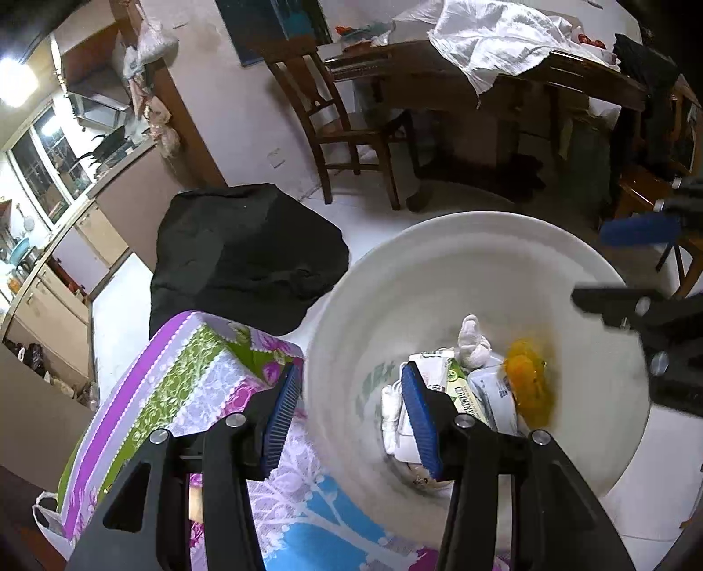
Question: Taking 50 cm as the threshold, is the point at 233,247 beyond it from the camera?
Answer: Yes.

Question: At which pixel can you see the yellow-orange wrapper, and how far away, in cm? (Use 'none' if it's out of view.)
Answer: 527,382, 24.5 cm

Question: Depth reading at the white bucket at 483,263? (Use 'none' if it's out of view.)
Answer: 23.2 cm.

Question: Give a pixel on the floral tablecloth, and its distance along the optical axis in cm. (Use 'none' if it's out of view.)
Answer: 197,374, 25.2 cm

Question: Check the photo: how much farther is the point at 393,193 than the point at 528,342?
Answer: It's 87.4 cm farther away.

